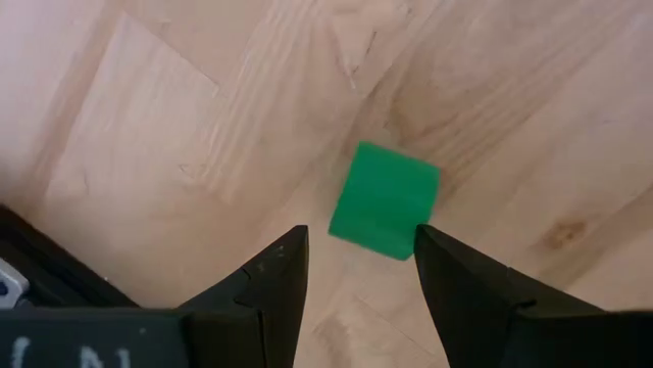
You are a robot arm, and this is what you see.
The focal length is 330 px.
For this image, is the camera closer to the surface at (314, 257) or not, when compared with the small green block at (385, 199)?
No.
